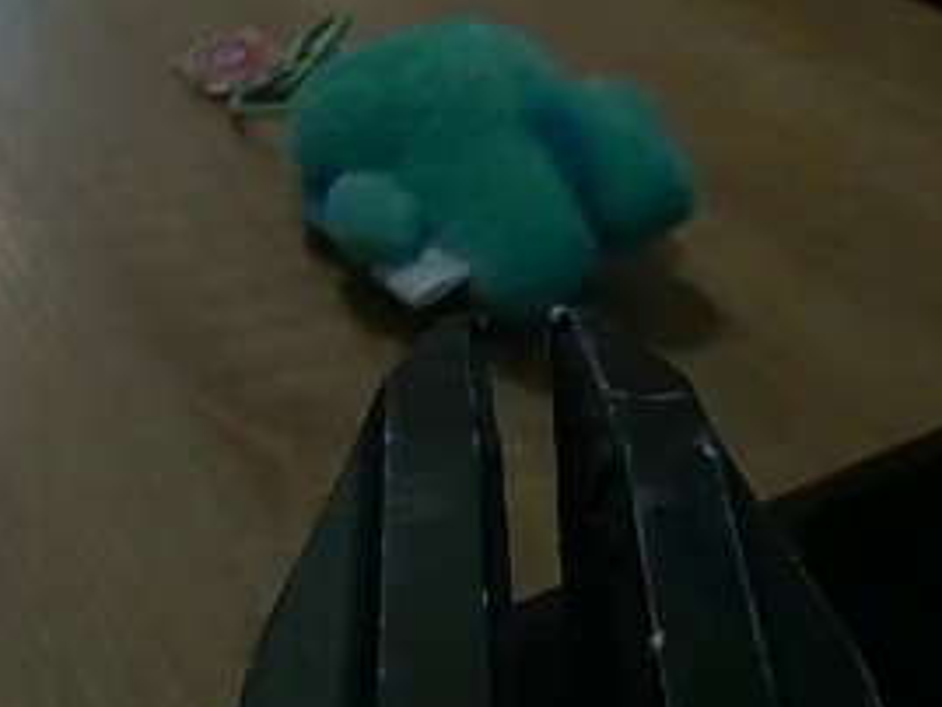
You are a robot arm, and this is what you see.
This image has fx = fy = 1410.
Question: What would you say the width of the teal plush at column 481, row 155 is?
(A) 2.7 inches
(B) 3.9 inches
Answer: B

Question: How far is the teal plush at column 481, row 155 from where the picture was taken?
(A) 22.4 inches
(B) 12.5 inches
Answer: B

